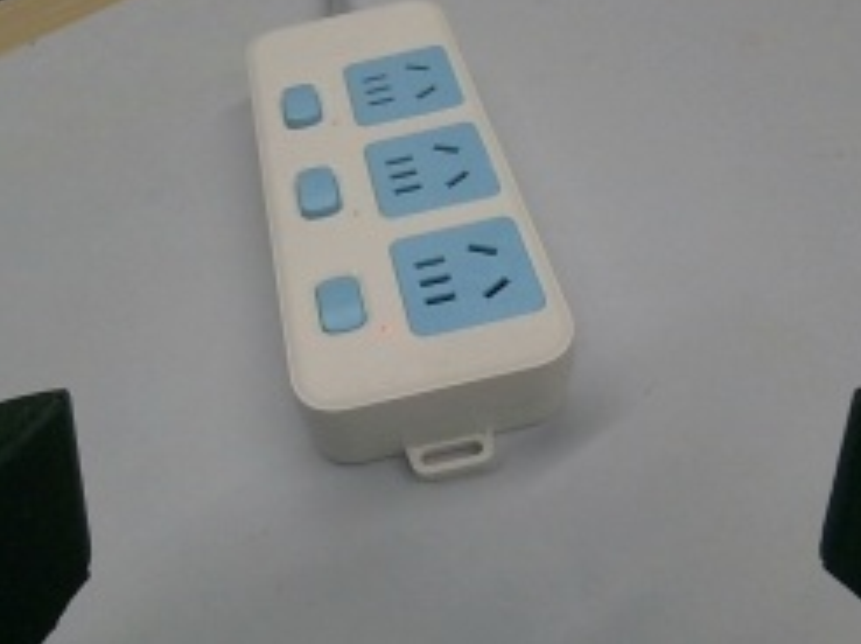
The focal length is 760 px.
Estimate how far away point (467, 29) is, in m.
0.301
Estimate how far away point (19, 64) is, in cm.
32.9
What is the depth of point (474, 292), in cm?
19.1
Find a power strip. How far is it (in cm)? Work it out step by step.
Position in the image: (428, 323)
Endpoints: (278, 270), (525, 217)
Apparent span = sqrt((525 - 278)^2 + (270 - 217)^2) = 253 px
Physical span: about 6.7 cm
Depth = focal length * physical span / apparent span = 760 * 6.7 / 253 = 20.1 cm
